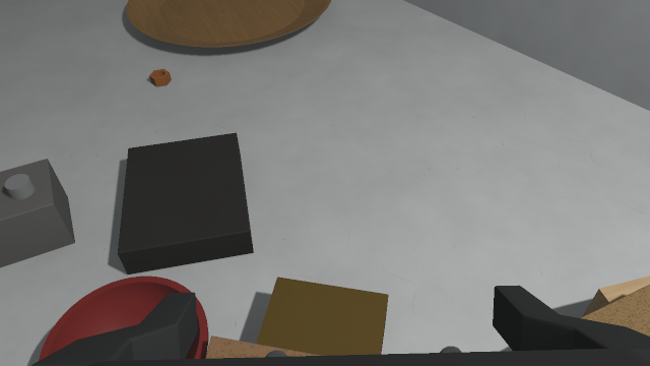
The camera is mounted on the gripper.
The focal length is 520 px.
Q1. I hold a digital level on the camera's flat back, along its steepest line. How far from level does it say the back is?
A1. approximately 46 degrees

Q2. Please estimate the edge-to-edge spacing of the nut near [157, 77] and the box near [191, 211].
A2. approximately 13.5 centimeters

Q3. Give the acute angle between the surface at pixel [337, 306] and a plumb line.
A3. approximately 90 degrees

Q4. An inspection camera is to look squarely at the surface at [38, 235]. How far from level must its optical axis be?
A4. approximately 0 degrees

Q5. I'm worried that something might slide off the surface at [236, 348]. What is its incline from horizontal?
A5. approximately 20 degrees

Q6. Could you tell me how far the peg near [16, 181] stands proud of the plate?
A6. approximately 1.1 centimeters

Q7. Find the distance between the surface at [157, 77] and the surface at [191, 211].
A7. approximately 23.2 centimeters

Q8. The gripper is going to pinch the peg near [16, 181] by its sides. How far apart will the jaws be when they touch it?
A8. approximately 1.7 centimeters

